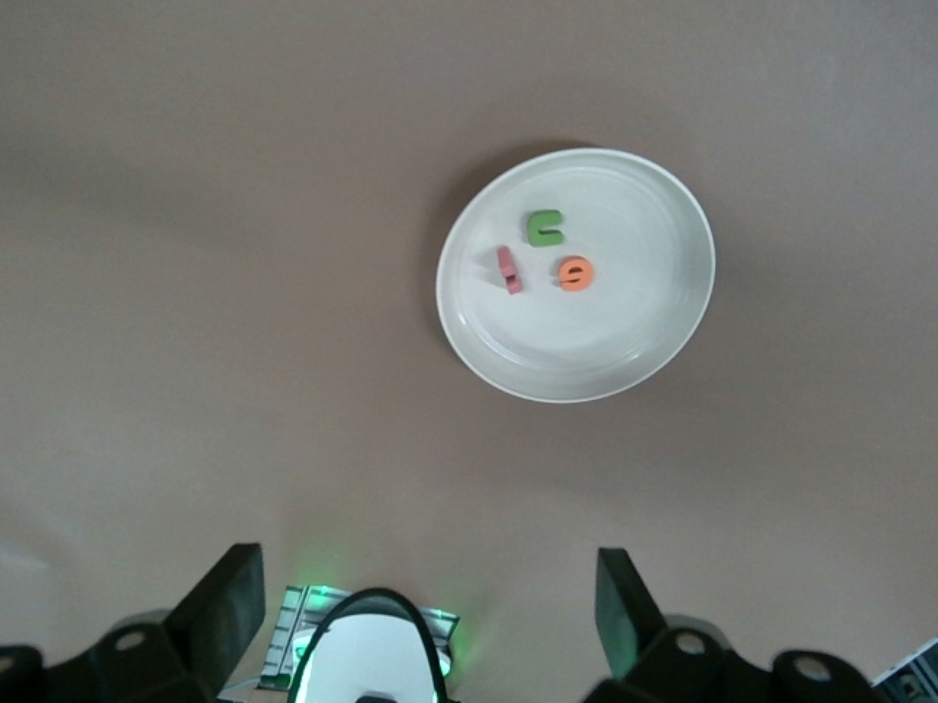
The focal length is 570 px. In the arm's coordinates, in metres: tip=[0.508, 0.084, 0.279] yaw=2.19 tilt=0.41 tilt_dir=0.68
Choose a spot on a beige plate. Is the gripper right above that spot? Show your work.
Beige plate: pixel (645, 330)
Spot straight below the gripper: (442, 249)
Gap right in the image ≈ 0.157 m
Gap up in the image ≈ -0.075 m
Image right, in the arm's axes = (cos(yaw), sin(yaw)) = (cos(2.19), sin(2.19)) = (-0.580, 0.814)
Image up, in the arm's axes = (-sin(yaw), cos(yaw)) = (-0.814, -0.580)
Move = gap right · image right + gap up · image up = 0.157 · (-0.580, 0.814) + (-0.075) · (-0.814, -0.580) = (-0.030, 0.171) m
Target = tip + move = (0.508, 0.084) + (-0.030, 0.171) = (0.478, 0.255) m
Distance to move = √((-0.030)² + 0.171²) = 0.174 m
Lined up (within 0.02 m)? 0.174 ≥ 0.02, so no
